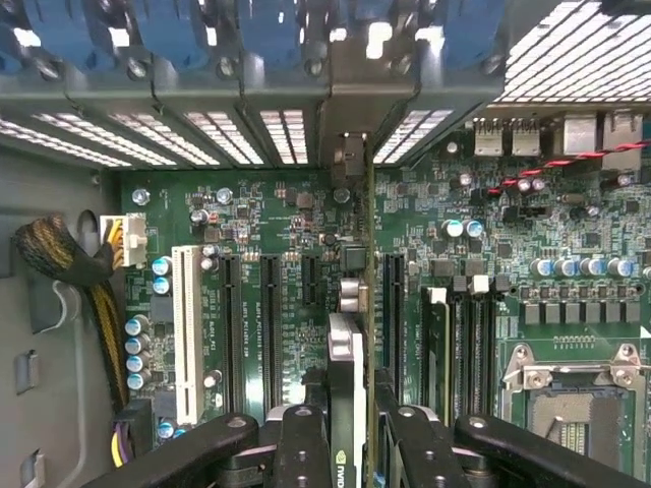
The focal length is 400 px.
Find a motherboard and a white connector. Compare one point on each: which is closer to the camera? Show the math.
Motherboard: pixel (512, 307), depth ≈ 20.6 cm
White connector: pixel (134, 238), depth ≈ 18.2 cm
Depths: 18.2 < 20.6
Closer: white connector
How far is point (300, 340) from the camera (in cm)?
20.5
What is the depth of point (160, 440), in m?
0.204
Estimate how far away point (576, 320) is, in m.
0.201
